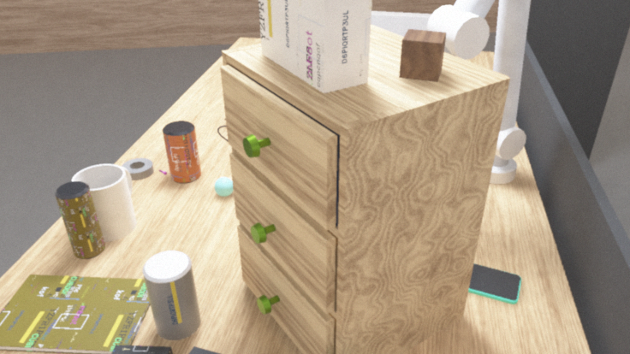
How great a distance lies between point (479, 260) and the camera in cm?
93.2

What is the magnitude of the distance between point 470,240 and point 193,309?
1.338 ft

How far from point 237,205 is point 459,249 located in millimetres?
324

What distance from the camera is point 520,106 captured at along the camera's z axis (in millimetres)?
1481

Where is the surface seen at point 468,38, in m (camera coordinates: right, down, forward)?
(0.248, -0.224, 0.850)

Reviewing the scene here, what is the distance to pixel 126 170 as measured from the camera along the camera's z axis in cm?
103.6

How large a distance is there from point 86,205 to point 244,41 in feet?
4.062

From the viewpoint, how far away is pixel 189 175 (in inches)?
45.12

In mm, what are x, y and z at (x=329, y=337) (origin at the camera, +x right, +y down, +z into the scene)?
(19, 202, 667)

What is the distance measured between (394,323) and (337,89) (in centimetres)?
33.0

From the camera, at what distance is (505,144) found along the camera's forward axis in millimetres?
1091

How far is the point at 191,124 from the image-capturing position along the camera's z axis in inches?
44.34

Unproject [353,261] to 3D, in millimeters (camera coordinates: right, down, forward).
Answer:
(44, 95, 599)

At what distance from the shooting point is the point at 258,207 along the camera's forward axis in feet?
2.373

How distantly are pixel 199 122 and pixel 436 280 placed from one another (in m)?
0.882

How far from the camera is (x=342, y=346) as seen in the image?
0.664m

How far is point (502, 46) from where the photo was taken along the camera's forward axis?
1000mm

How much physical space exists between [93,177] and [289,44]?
57.0 cm
